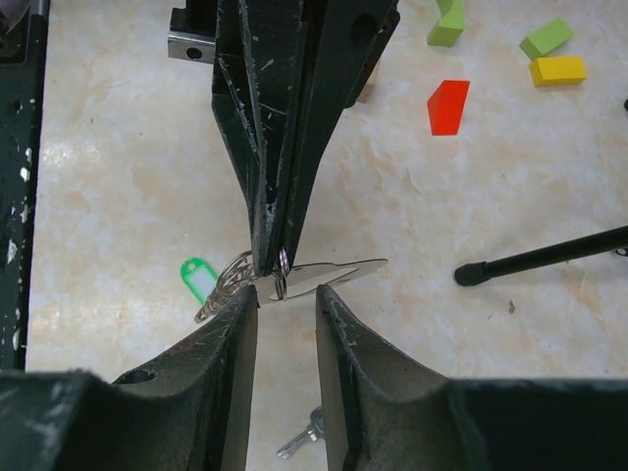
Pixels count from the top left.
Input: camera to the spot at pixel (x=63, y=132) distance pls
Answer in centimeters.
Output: 33.5 cm
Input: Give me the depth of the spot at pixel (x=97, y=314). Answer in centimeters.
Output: 30.7 cm
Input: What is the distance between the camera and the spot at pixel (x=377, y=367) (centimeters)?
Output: 8.1 cm
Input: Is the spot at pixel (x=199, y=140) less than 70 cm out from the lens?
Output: yes
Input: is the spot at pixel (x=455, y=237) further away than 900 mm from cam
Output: no
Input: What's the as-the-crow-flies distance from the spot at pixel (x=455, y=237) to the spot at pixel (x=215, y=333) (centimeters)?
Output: 31.1 cm
